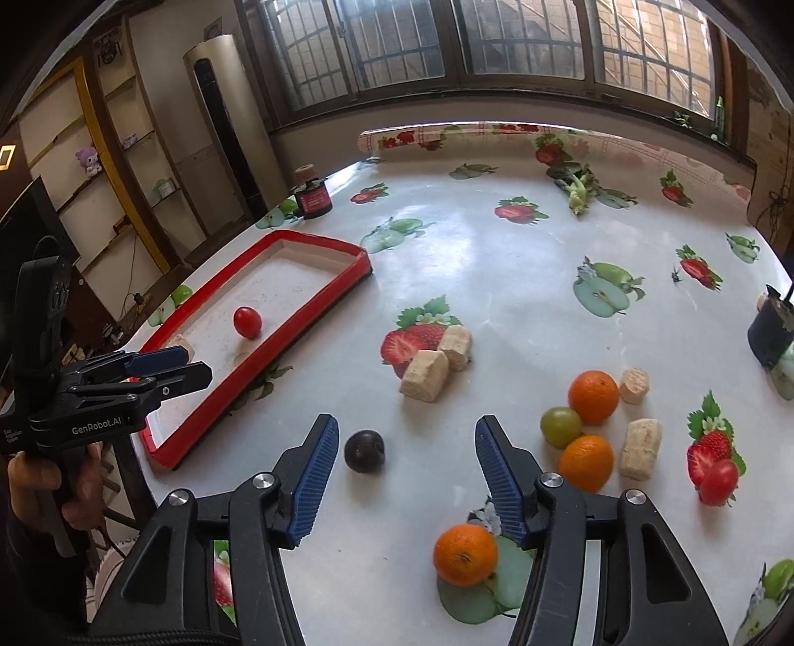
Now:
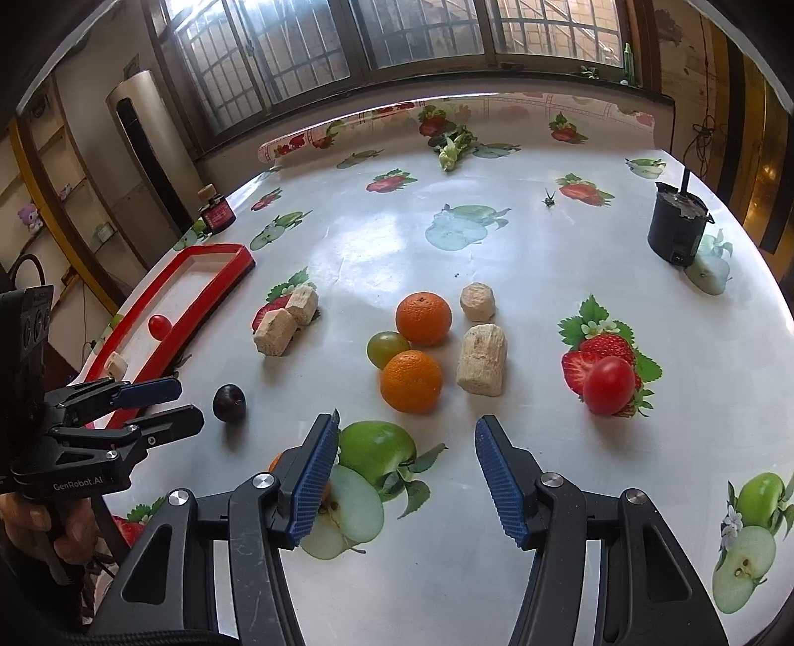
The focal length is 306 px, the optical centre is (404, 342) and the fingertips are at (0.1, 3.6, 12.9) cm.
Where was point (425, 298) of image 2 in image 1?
[605, 381]
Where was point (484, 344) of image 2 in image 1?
[652, 439]
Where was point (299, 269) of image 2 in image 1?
[436, 295]
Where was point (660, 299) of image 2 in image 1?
[753, 401]
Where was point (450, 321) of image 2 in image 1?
[617, 405]
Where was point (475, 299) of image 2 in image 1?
[637, 385]
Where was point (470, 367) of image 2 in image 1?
[639, 459]
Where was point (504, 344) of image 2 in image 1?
[660, 438]
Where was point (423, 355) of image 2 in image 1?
[607, 444]
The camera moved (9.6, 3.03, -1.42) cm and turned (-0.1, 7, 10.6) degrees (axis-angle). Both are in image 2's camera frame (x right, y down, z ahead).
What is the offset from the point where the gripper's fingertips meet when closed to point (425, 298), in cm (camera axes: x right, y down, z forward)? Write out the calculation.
In image 1: (605, 381)
Lens distortion: too large to triangulate
Depth ≈ 19.1 cm
Right of the camera = (x - centre x) · depth / focal length = (425 - 404) · 19.1 / 306 = 1.3 cm
Down from the camera = (y - centre y) · depth / focal length = (298 - 342) · 19.1 / 306 = -2.7 cm
Offset = (right, down, depth) - fingertips = (1.3, -2.7, 19.1) - (0.1, 3.6, 12.9) = (1.2, -6.3, 6.2) cm
If I closed now, would that point be between the fingertips? no
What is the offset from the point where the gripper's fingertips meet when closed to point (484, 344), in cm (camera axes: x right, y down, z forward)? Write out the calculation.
In image 1: (652, 439)
Lens distortion: too large to triangulate
Depth ≈ 16.4 cm
Right of the camera = (x - centre x) · depth / focal length = (484 - 404) · 16.4 / 306 = 4.3 cm
Down from the camera = (y - centre y) · depth / focal length = (344 - 342) · 16.4 / 306 = 0.1 cm
Offset = (right, down, depth) - fingertips = (4.3, 0.1, 16.4) - (0.1, 3.6, 12.9) = (4.2, -3.5, 3.5) cm
If I closed now, would that point be between the fingertips? no
